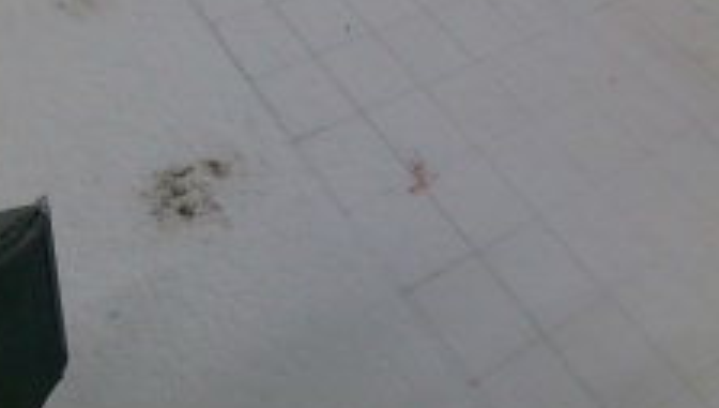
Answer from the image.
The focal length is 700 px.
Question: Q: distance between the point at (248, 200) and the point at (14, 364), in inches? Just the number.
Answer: 3.7

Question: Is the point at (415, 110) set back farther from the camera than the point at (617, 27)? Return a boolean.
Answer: false

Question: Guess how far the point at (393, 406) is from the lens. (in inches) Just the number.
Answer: 5.6

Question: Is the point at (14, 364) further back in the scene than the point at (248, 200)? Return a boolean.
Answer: false

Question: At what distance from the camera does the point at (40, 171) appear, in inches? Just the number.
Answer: 6.5

